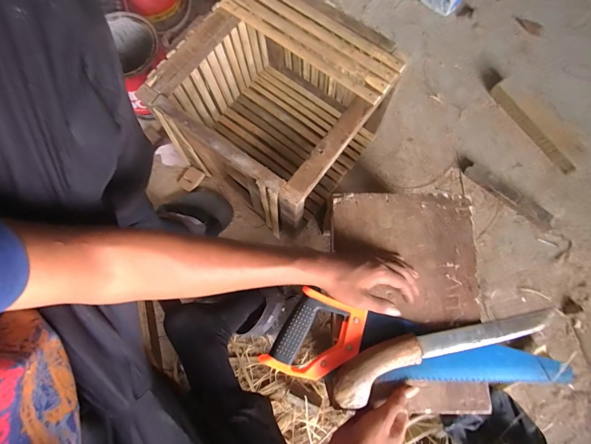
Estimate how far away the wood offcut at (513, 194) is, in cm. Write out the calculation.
Edges: (466, 166), (550, 225)
Real size ~ 23.4 cm
Size in the image = sqrt((550 - 466)**2 + (225 - 166)**2) = 103 px
Focal length ~ 320 px
Distance from the camera = focal length * real size / size in the image = 320 * 23.4 / 103 = 72.7 cm
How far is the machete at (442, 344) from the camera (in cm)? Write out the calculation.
Edges: (334, 401), (553, 307)
Real size ~ 34.3 cm
Size in the image = sqrt((553 - 334)**2 + (401 - 307)**2) = 238 px
Distance from the camera = focal length * real size / size in the image = 320 * 34.3 / 238 = 46.1 cm
